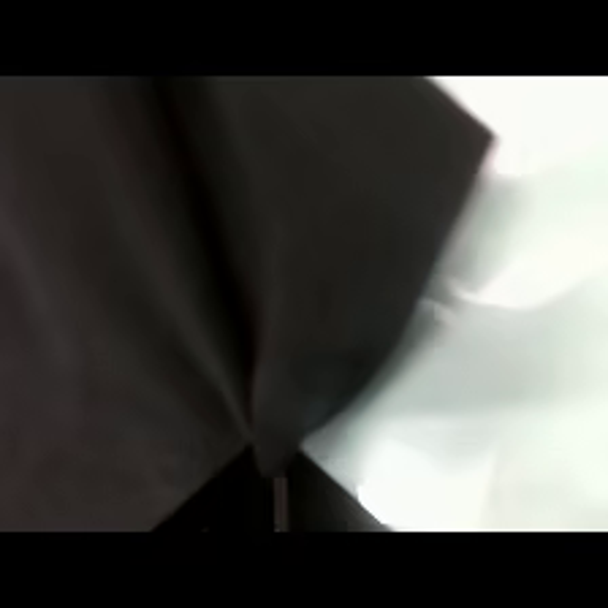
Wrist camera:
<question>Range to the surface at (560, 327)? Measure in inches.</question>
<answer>5.0in</answer>
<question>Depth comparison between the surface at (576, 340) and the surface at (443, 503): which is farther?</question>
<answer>the surface at (443, 503)</answer>
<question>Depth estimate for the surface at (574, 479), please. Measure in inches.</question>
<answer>5.5in</answer>
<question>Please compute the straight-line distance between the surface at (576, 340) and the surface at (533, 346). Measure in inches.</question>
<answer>0.3in</answer>
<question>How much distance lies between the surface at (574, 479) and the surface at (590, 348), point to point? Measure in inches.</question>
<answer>1.3in</answer>
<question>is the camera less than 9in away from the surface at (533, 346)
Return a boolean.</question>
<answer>true</answer>
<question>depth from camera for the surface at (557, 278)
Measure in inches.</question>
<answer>4.8in</answer>
